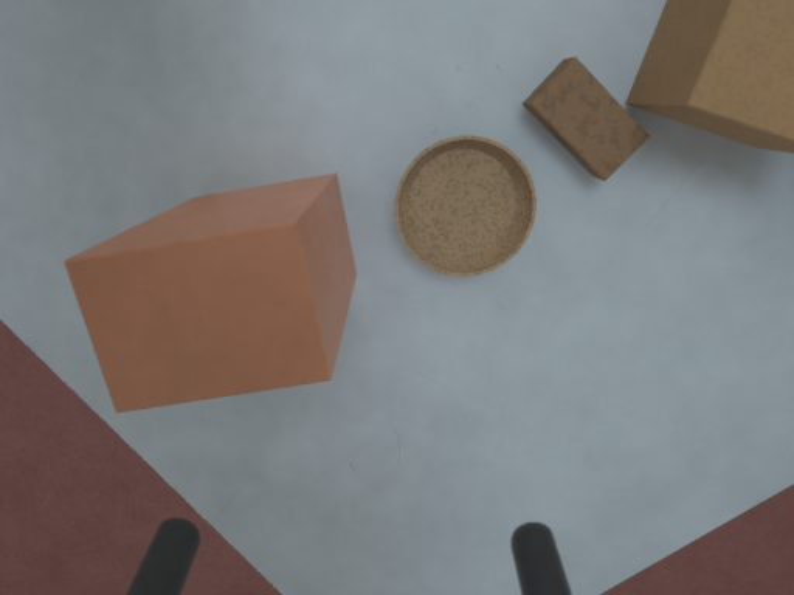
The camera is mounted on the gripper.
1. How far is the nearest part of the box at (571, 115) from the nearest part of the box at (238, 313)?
approx. 0.096 metres
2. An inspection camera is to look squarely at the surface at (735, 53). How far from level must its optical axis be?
approx. 90°
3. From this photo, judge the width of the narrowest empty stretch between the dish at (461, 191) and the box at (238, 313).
approx. 0.025 metres
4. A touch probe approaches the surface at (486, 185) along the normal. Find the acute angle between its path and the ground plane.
approx. 90°
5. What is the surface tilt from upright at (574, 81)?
approx. 90°
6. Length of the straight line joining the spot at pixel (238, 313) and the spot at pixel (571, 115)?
approx. 0.177 metres
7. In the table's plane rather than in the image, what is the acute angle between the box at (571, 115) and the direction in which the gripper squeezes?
approx. 42°
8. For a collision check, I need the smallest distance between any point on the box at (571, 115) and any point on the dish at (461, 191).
approx. 0.020 metres
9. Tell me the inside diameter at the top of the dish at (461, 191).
approx. 0.065 metres
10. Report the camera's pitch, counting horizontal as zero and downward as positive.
approx. 72°
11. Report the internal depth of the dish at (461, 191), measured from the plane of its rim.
approx. 0.014 metres
